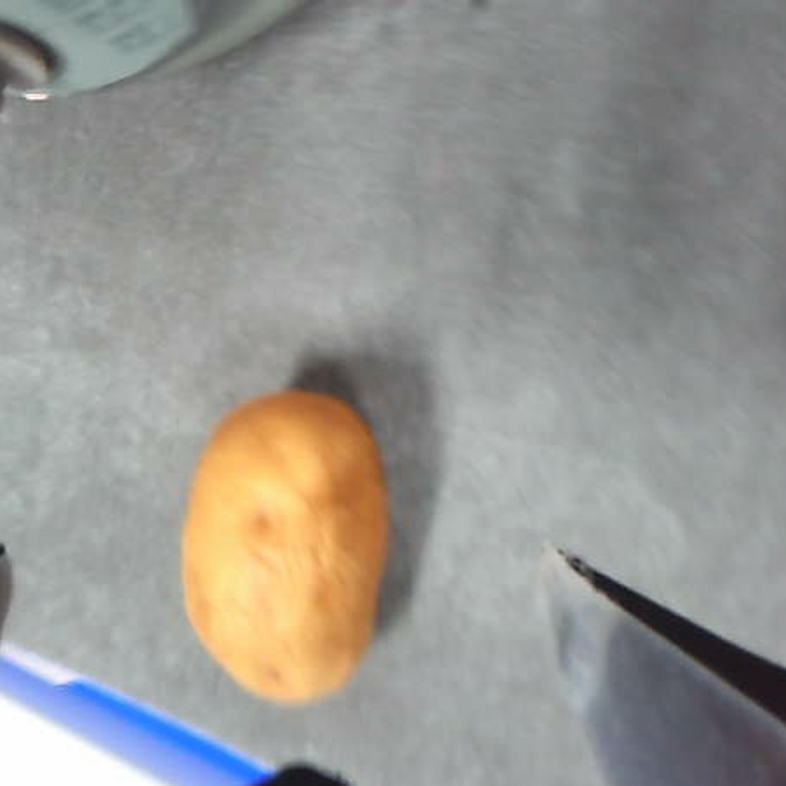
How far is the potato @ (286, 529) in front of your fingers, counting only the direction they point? About 74 millimeters.
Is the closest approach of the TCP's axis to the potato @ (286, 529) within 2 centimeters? No.
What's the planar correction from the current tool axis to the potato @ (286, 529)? 1 millimeter left, then 35 millimeters down.
